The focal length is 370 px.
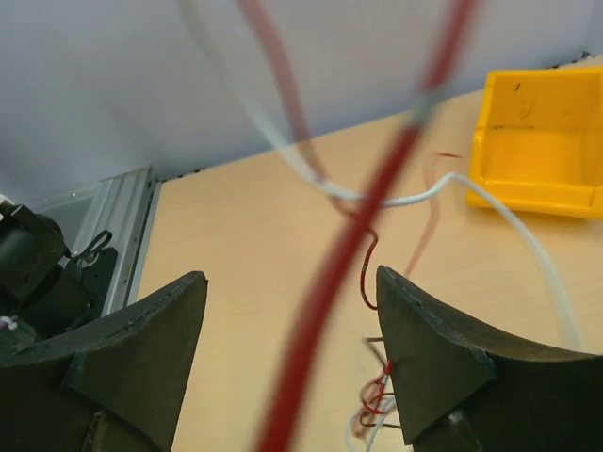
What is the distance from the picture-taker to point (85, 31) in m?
0.48

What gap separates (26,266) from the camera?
33.5 cm

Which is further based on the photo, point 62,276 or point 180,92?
point 180,92

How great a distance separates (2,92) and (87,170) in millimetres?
148

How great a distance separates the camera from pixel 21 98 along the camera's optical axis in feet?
1.71

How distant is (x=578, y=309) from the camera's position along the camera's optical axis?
297 mm

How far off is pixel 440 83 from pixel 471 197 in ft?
1.01

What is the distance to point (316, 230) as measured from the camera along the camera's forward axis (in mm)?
434

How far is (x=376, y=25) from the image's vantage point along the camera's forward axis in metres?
0.53

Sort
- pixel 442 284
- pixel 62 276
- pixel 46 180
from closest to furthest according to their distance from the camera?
pixel 442 284 < pixel 62 276 < pixel 46 180

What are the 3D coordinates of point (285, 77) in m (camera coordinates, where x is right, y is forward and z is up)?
(-0.027, 0.554, 0.226)

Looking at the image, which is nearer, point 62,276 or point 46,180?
point 62,276

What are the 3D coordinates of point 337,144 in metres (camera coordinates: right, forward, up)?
(0.051, 0.549, 0.124)

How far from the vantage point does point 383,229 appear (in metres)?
0.41

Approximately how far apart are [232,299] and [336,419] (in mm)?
163

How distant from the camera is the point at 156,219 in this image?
528 mm

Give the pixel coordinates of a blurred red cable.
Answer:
(363, 221)

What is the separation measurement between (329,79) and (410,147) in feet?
0.56
